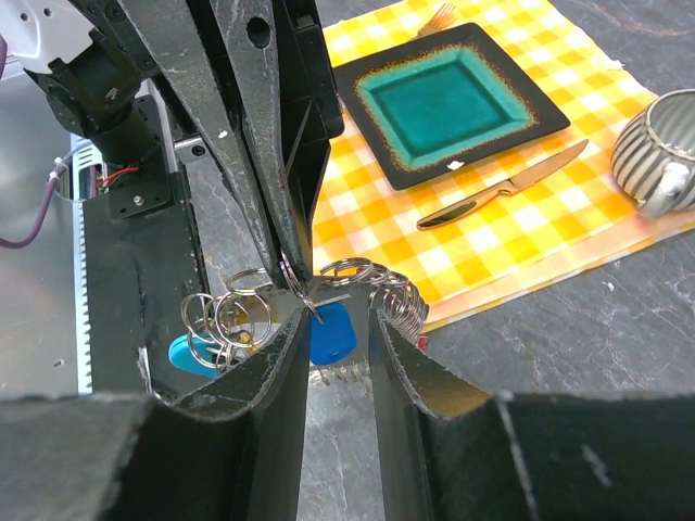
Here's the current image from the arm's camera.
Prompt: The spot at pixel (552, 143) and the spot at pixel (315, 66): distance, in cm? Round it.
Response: I get 37 cm.

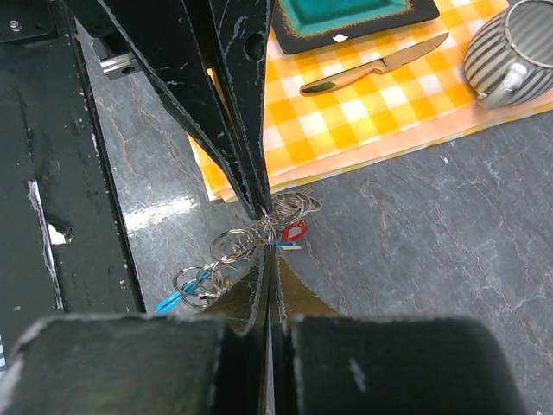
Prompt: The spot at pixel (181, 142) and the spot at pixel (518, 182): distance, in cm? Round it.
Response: I get 38 cm.

